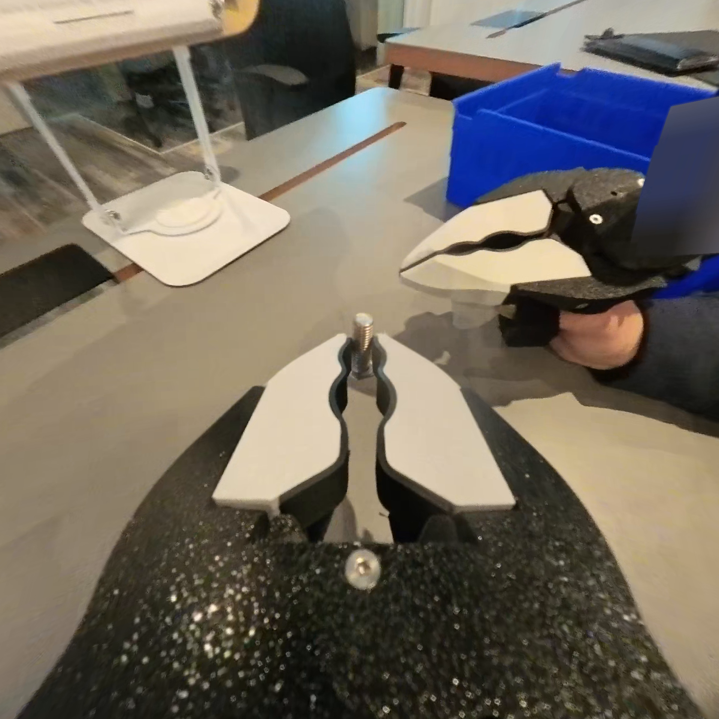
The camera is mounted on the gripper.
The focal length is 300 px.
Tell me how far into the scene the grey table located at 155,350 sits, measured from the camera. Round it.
about 10 inches
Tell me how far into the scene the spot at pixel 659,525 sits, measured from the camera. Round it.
about 7 inches
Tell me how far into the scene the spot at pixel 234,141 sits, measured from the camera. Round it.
about 87 inches
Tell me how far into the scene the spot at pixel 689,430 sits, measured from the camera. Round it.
about 8 inches
